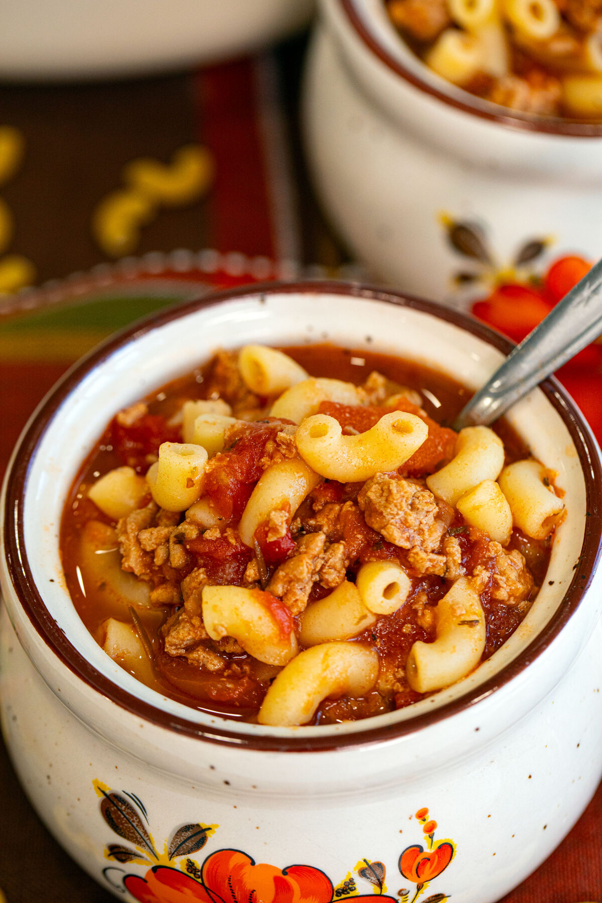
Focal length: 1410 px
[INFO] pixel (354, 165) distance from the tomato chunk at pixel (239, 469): 14.1 cm.
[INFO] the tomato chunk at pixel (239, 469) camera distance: 28.0 cm.
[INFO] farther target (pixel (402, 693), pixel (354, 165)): Pixel (354, 165).
